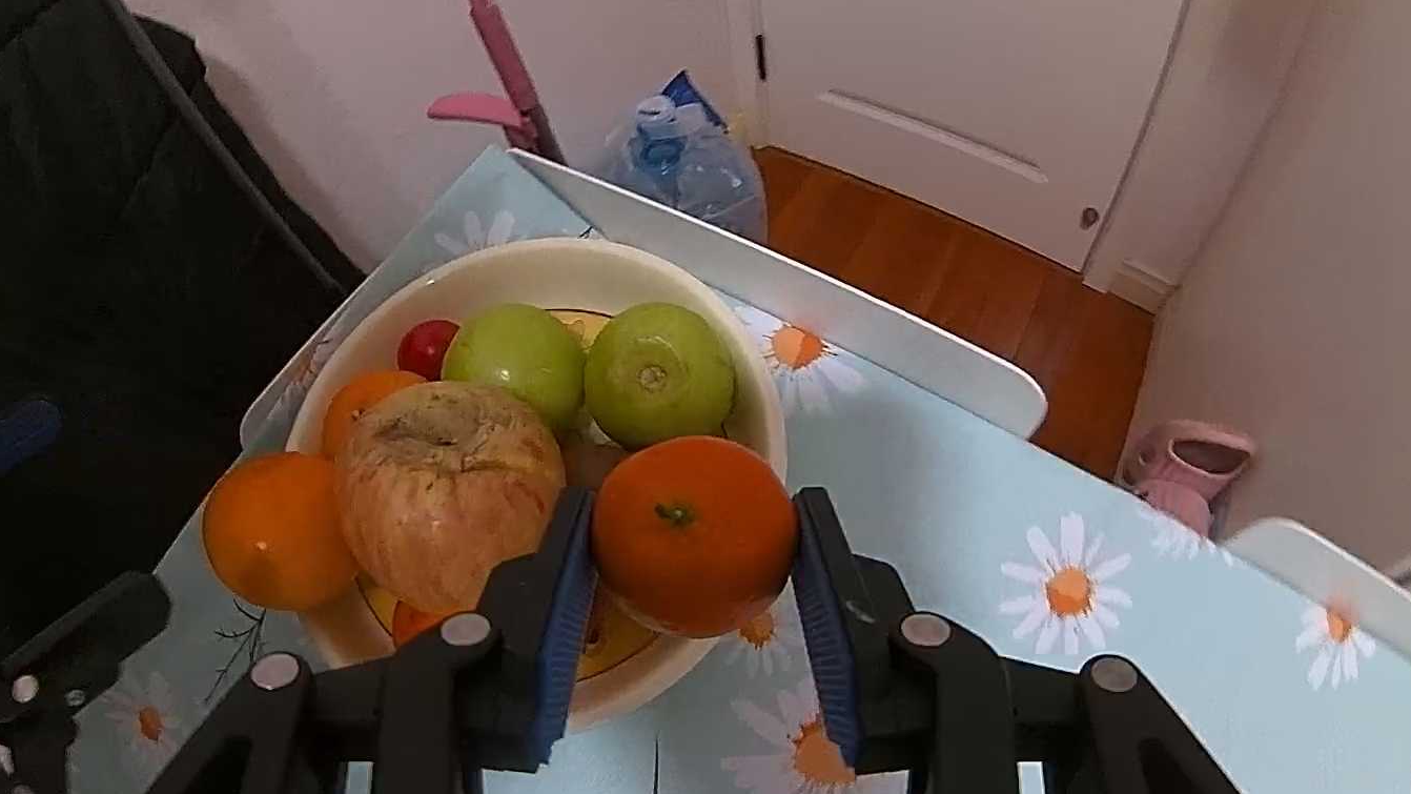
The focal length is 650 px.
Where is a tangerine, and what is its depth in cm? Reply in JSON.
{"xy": [693, 544], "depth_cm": 9.7}
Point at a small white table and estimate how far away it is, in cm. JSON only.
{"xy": [793, 270], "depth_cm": 24.3}
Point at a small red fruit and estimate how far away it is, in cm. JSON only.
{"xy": [427, 346], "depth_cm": 25.0}
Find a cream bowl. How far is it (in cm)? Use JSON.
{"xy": [519, 265], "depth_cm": 27.4}
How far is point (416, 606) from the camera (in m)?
0.157
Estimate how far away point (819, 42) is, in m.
1.120
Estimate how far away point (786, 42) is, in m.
1.164
